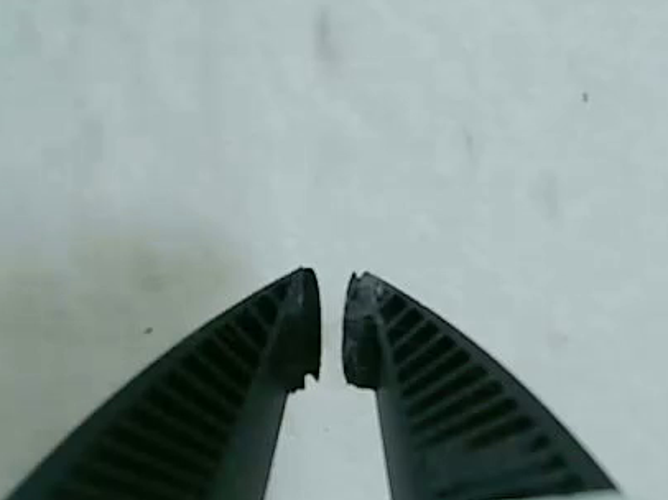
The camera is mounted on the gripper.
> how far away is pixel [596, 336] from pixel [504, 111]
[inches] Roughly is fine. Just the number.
2
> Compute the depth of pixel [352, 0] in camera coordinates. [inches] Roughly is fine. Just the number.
6
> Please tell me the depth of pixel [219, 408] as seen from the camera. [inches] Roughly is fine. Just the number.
4
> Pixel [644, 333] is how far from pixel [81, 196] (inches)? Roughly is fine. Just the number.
5
